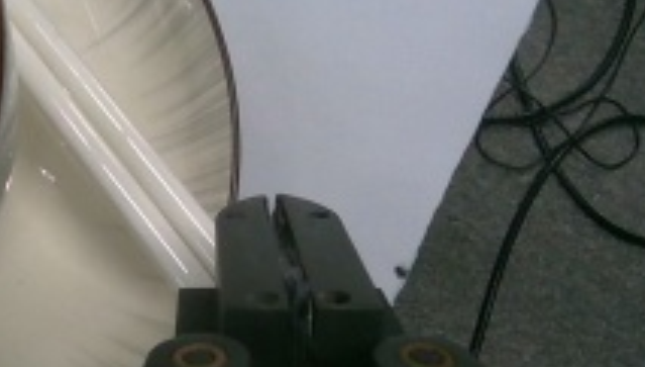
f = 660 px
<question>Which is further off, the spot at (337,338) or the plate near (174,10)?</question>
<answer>That's the plate near (174,10).</answer>
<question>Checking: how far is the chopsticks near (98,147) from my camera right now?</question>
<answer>I'd say 13.9 centimeters.</answer>
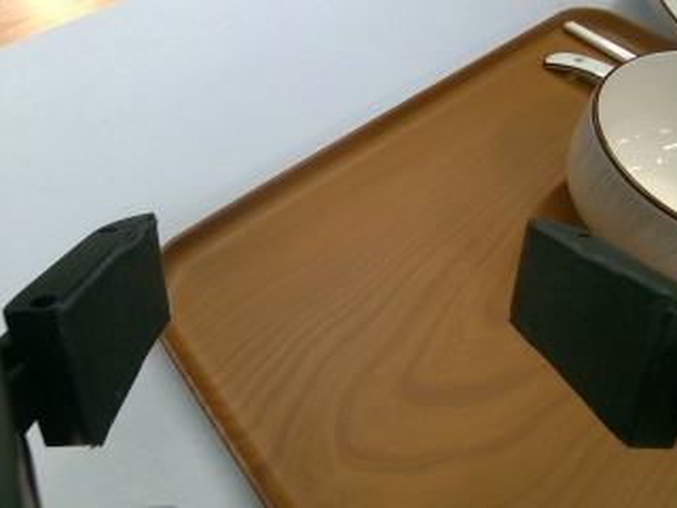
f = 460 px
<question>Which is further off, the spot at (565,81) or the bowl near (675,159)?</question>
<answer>That's the spot at (565,81).</answer>
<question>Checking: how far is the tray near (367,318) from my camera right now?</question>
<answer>I'd say 22.0 centimeters.</answer>
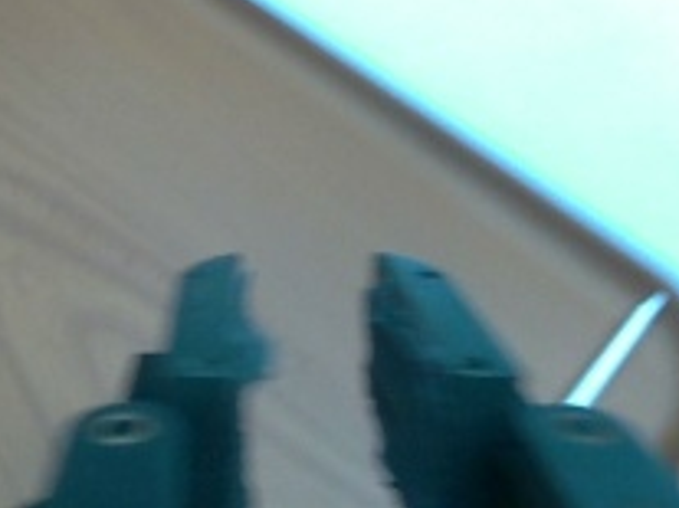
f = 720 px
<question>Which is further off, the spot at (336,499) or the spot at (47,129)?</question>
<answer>That's the spot at (47,129).</answer>
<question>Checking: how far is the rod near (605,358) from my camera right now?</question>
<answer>I'd say 19.7 centimeters.</answer>
